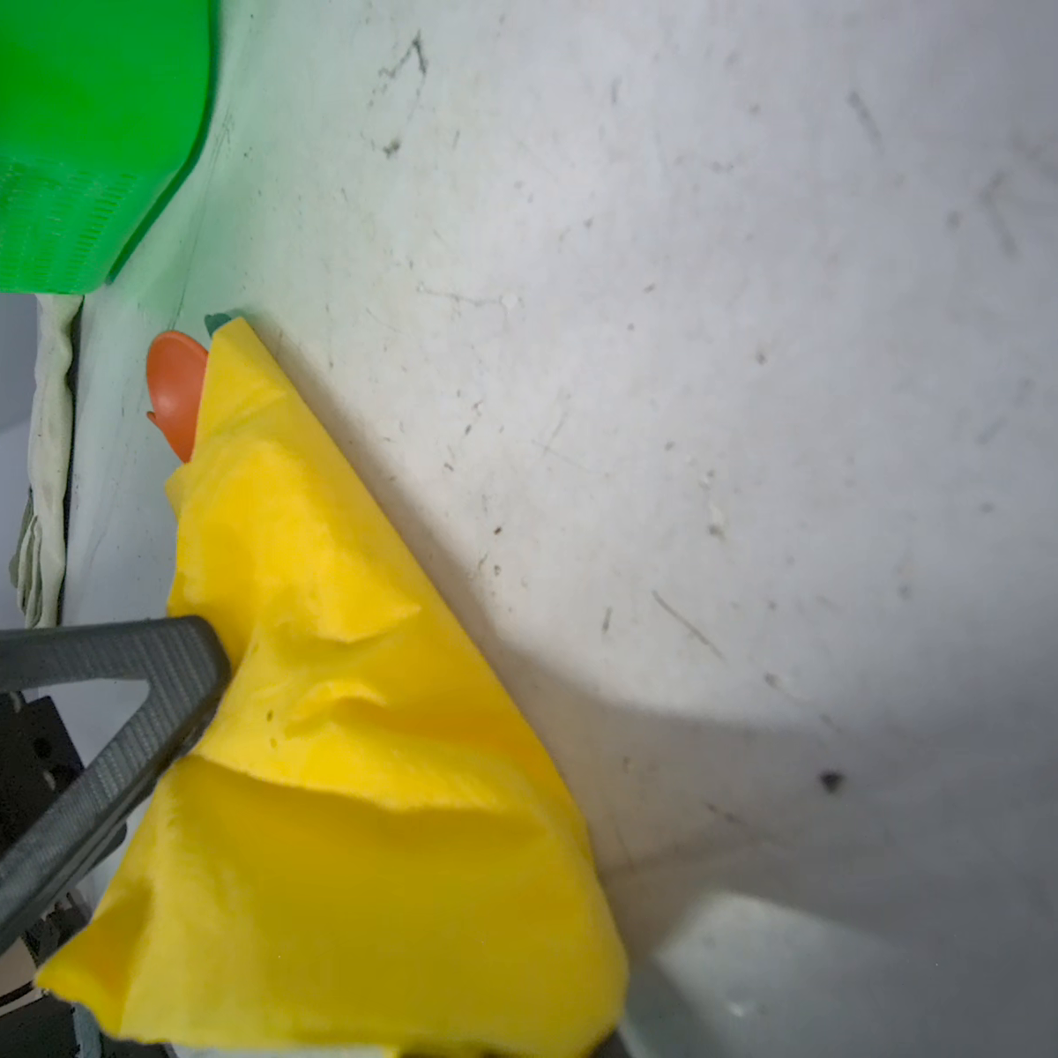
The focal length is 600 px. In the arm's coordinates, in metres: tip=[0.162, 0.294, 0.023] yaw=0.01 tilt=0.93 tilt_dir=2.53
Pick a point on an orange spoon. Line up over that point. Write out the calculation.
Orange spoon: at (174, 354)
Where the gripper would land: (536, 835)
Gap right in the image ≈ -0.116 m
Gap up in the image ≈ 0.094 m
Image right, in the arm's axes = (cos(yaw), sin(yaw)) = (cos(0.01), sin(0.01)) = (1.000, 0.010)
Image up, in the arm's axes = (-sin(yaw), cos(yaw)) = (-0.010, 1.000)
Move = gap right × image right + gap up × image up = -0.116 × (1.000, 0.010) + 0.094 × (-0.010, 1.000) = (-0.117, 0.093) m
Goal = tip + move = (0.162, 0.294) + (-0.117, 0.093) = (0.045, 0.387) m
Length of the move = √((-0.117)² + 0.093²) = 0.149 m
Lined up to begin with (within 0.02 m)? 0.149 ≥ 0.02, so no
